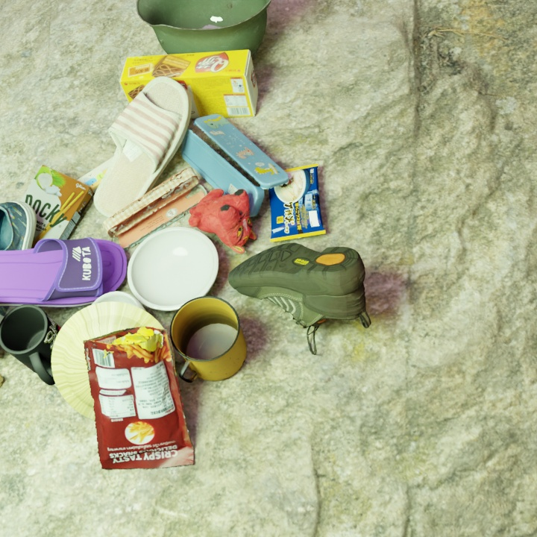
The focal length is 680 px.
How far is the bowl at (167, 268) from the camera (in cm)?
110.1
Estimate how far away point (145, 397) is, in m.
0.926
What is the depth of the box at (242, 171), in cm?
116.3
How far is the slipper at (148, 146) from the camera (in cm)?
117.3
